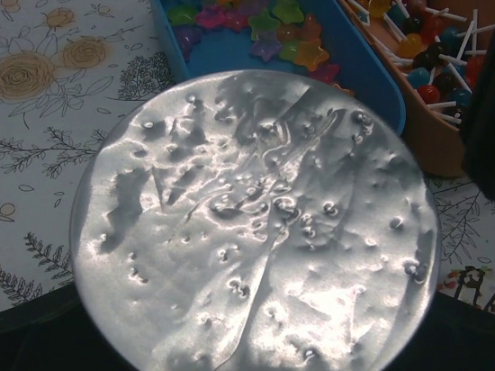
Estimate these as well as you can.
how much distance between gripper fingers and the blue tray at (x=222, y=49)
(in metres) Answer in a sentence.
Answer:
Right now, the blue tray at (x=222, y=49) is 0.16 metres from the gripper tips.
